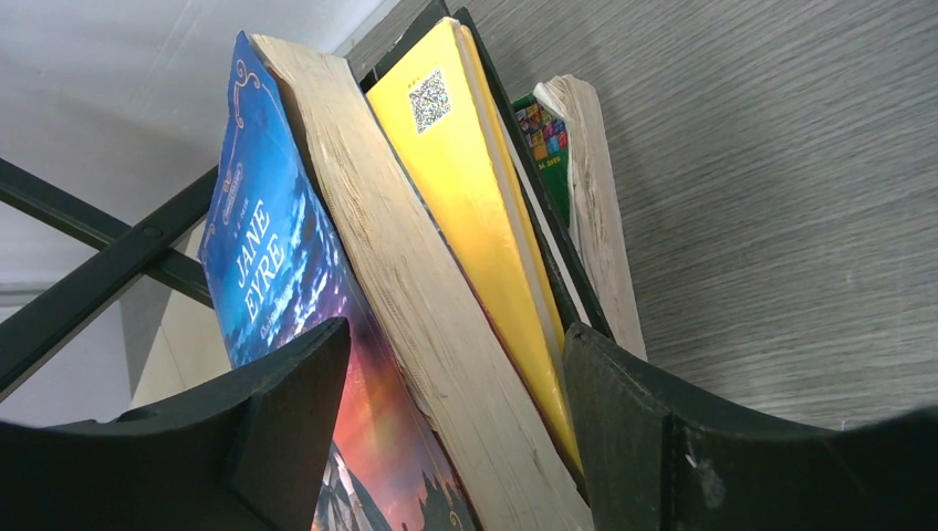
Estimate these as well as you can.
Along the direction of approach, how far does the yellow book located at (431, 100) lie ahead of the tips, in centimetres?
7.6 centimetres.
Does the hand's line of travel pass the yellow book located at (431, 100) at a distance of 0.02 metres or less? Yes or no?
no
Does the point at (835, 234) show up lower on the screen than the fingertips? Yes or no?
No.
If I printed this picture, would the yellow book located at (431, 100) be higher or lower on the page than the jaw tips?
Higher.
